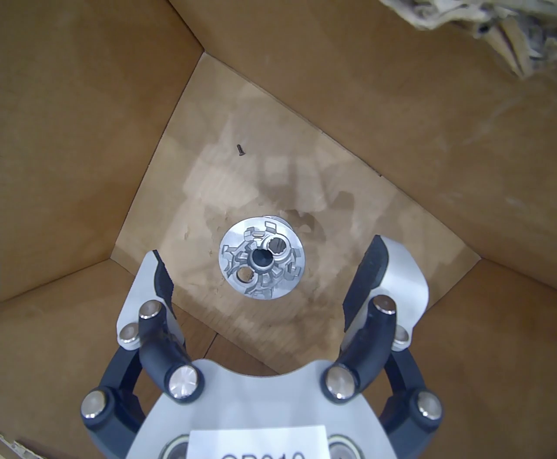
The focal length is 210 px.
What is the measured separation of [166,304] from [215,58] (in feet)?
0.621

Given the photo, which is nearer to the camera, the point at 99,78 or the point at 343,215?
the point at 99,78

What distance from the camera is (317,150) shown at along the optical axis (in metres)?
0.172

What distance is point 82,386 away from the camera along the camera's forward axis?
12.4 centimetres

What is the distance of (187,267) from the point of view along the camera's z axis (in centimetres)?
20.9

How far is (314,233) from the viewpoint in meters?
0.186

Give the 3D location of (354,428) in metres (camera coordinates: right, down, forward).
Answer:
(0.020, 0.048, 0.048)

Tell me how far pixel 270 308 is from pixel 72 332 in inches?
6.13

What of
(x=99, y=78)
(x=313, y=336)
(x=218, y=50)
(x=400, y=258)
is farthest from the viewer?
(x=313, y=336)

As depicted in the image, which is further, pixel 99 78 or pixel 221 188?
pixel 221 188

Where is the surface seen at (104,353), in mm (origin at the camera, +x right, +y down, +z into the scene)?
(-122, 92, 146)

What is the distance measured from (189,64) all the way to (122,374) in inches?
8.05

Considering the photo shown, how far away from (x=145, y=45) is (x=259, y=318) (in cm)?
23.5

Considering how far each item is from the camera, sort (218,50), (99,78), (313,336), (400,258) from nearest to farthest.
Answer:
(400,258) → (99,78) → (218,50) → (313,336)

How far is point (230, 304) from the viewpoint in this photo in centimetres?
21.2

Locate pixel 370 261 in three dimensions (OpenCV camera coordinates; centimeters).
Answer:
(4.4, 1.6, 9.5)

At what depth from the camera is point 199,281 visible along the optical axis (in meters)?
0.211

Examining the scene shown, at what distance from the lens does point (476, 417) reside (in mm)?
101

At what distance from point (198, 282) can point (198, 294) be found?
0.014 metres

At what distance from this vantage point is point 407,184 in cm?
15.2

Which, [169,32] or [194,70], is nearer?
[169,32]

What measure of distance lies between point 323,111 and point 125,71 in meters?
0.127

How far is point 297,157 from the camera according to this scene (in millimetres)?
175
